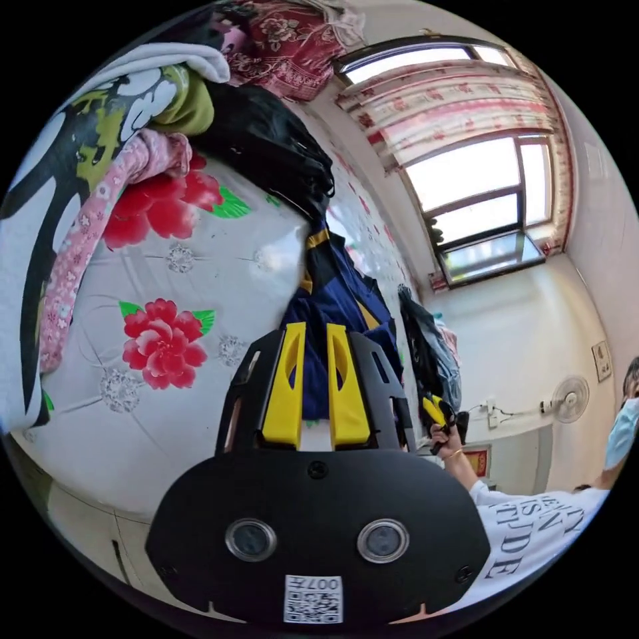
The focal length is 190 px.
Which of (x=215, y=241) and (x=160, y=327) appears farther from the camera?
(x=215, y=241)

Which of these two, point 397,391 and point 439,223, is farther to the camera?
point 439,223

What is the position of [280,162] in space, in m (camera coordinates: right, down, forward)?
(-0.069, -0.267, 0.233)

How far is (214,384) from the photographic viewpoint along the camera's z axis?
0.493 feet

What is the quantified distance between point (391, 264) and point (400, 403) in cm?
116.6

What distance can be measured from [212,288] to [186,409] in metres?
0.119

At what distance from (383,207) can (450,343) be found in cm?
133.2

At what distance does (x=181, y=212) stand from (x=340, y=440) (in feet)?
0.810

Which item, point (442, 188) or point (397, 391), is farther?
point (442, 188)

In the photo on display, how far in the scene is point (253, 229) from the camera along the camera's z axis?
235 mm

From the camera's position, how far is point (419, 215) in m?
1.525

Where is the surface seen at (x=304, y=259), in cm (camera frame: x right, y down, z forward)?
(-3.2, -11.7, 32.0)

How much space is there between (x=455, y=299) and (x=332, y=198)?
7.004ft

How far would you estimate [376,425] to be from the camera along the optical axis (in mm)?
64

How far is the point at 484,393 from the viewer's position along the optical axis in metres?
1.390

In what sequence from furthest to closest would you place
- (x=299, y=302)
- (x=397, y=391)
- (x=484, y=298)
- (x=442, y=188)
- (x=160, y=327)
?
(x=484, y=298)
(x=442, y=188)
(x=299, y=302)
(x=160, y=327)
(x=397, y=391)

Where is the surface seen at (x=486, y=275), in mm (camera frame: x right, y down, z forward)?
(1920, -584, 1644)

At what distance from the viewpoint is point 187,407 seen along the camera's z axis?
0.401 feet

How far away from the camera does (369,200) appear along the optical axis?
1219mm

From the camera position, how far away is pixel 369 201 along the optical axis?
47.72 inches

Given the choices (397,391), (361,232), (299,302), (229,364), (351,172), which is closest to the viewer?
(397,391)

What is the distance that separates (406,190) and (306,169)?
1635 mm

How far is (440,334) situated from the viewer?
97.2cm
